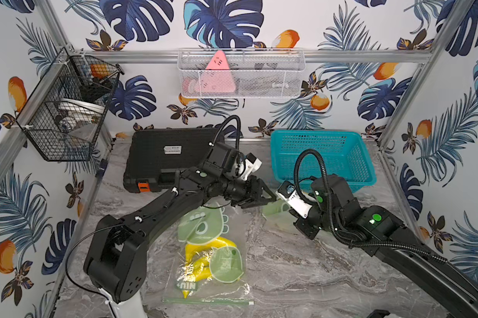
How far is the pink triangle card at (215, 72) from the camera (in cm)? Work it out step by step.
Opposite edges: (215, 51), (215, 93)
Real size ~ 12.8 cm
Size in pixels = 93 - 51 = 42 px
Focal length ~ 290 px
Depth = focal length * real size / size in pixels = 290 * 12.8 / 42 = 88.4 cm
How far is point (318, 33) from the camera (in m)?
0.914
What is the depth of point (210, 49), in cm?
95.3
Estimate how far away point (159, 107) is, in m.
1.152
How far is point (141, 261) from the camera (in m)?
0.484
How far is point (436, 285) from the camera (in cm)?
44.9
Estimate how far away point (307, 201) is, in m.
0.648
